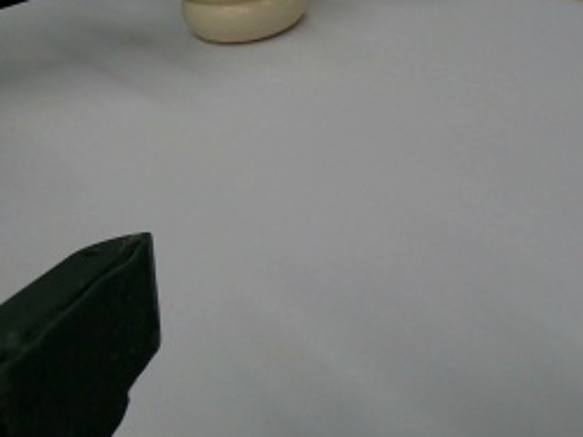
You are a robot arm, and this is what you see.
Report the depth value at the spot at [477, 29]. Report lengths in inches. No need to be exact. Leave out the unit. 15
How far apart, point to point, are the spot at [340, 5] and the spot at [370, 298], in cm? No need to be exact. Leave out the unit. 33
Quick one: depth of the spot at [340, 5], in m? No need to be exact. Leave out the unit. 0.44
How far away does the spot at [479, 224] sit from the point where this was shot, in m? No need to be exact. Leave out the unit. 0.22
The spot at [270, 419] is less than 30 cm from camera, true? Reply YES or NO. YES
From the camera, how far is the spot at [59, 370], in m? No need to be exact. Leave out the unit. 0.07
